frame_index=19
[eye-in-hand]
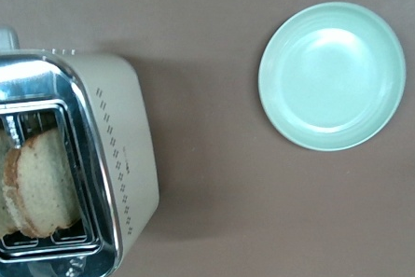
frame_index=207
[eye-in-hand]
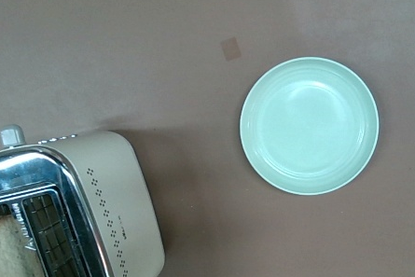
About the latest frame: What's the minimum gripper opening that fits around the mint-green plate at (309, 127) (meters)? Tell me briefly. Roughly 0.201 metres.
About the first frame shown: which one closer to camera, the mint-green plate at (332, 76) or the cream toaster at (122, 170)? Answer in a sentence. The cream toaster is closer to the camera.
